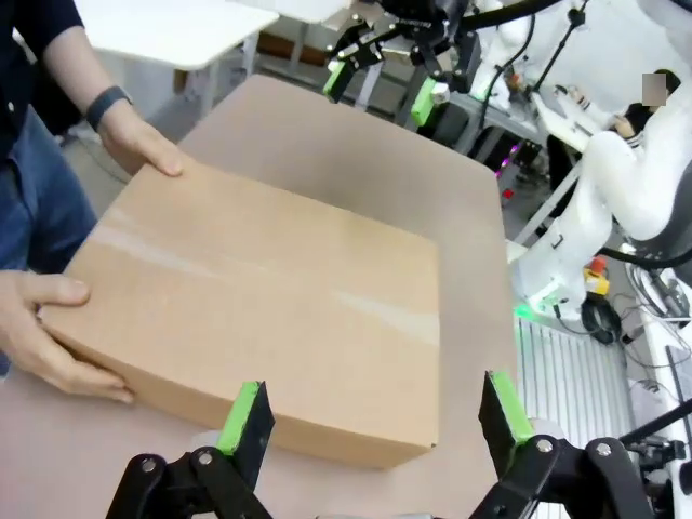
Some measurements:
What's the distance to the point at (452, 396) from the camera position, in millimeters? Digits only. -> 464
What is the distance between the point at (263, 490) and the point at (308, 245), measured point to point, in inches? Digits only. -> 9.8
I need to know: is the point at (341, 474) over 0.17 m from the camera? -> yes
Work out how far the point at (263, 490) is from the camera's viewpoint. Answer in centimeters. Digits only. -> 33.3
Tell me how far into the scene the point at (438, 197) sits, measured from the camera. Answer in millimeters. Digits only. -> 710
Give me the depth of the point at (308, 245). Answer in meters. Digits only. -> 0.398
